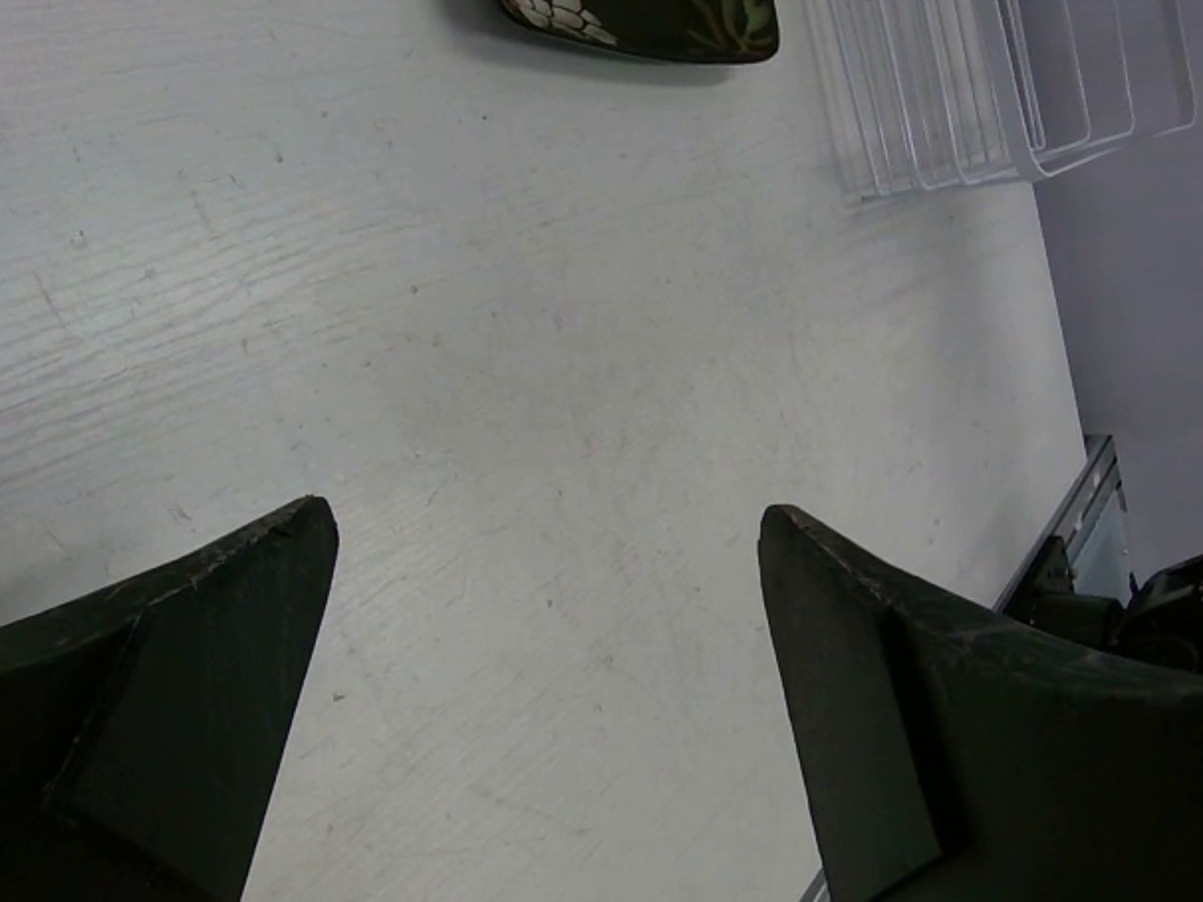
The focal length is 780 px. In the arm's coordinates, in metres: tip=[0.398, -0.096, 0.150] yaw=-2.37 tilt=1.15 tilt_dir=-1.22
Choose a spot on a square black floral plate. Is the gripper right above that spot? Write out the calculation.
Square black floral plate: pixel (650, 2)
Going straight down, the gripper lands at: (274, 517)
Gap right in the picture: about 0.161 m
Gap up in the picture: about 0.242 m
Picture right, in the arm's axes = (cos(yaw), sin(yaw)) = (cos(-2.37), sin(-2.37)) = (-0.717, -0.697)
Picture up, in the arm's axes = (-sin(yaw), cos(yaw)) = (0.697, -0.717)
Move = gap right * picture right + gap up * picture up = 0.161 * (-0.717, -0.697) + 0.242 * (0.697, -0.717) = (0.053, -0.286) m
Target = tip + move = (0.398, -0.096) + (0.053, -0.286) = (0.451, -0.382) m
Distance to move = sqrt(0.053^2 + (-0.286)^2) = 0.291 m
Lined up (within 0.02 m)? 0.291 >= 0.02, so no
